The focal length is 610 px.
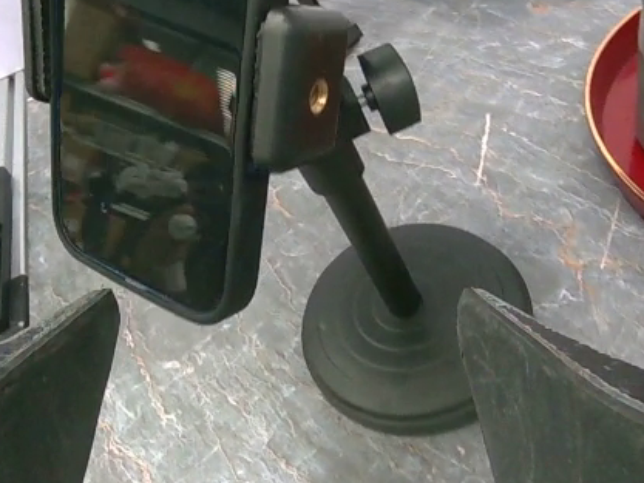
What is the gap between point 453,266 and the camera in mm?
306

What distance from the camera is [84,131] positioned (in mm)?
163

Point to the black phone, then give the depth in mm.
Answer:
(152, 113), 148 mm

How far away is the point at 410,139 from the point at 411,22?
0.159 metres

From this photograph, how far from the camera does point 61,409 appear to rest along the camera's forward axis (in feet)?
0.370

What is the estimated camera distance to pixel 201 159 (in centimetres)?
14.3

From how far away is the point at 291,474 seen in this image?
274 mm

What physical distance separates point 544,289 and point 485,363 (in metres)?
0.187

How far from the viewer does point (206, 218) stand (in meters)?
0.147

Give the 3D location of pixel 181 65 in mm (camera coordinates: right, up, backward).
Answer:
(-33, 41, -139)

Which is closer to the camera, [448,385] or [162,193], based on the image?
[162,193]

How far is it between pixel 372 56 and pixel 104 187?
3.63 inches

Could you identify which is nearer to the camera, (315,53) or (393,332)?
(315,53)

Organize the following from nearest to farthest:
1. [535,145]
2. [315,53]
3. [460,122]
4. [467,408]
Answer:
[315,53], [467,408], [535,145], [460,122]

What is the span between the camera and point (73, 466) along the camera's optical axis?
0.120 meters

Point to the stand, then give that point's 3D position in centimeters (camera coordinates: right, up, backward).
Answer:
[414, 337], at (4.3, -4.4, -28.4)

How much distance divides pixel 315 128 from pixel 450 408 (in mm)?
170

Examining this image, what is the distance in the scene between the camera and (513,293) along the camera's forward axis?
289 mm

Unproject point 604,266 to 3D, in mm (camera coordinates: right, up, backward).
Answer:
(140, -12, -305)
